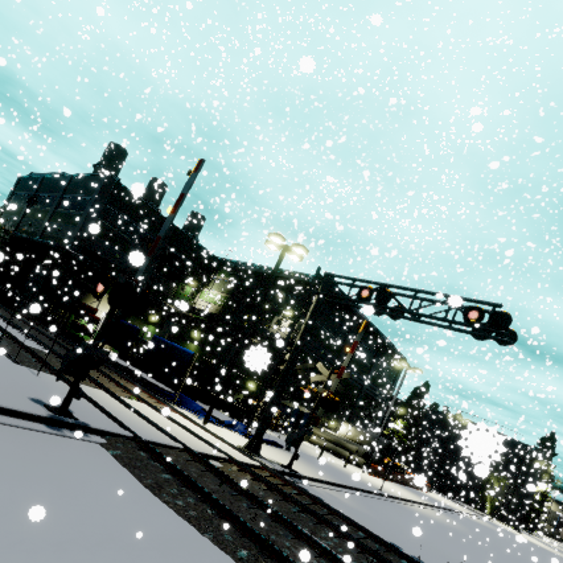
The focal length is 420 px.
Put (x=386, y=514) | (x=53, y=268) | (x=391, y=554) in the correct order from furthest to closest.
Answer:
1. (x=53, y=268)
2. (x=386, y=514)
3. (x=391, y=554)

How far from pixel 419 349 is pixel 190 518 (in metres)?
6.04

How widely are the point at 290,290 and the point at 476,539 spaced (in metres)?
25.6

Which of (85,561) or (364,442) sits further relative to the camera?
(364,442)

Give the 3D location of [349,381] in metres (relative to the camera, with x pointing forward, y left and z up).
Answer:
(48.62, -7.71, -11.73)

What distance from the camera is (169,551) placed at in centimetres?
612

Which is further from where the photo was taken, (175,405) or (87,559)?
(175,405)

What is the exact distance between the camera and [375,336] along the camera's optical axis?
4763 cm

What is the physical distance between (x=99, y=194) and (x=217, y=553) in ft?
125

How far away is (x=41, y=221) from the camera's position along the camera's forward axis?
44721 millimetres

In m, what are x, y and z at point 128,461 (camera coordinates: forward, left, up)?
(9.39, 3.67, -4.35)

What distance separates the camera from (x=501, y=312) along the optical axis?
47.7 ft

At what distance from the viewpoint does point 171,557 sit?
19.6 feet

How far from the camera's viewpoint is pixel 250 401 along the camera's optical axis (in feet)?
49.1

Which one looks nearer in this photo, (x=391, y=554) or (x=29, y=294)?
(x=391, y=554)

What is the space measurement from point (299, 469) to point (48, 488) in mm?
15188

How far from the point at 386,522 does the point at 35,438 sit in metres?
15.7

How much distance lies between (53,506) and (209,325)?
37.7 metres

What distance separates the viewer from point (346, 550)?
417 inches

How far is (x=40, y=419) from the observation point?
357 inches

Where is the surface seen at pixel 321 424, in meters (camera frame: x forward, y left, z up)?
(46.00, -4.41, -16.12)

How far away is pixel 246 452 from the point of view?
1734cm

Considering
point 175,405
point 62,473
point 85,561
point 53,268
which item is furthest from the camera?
point 53,268
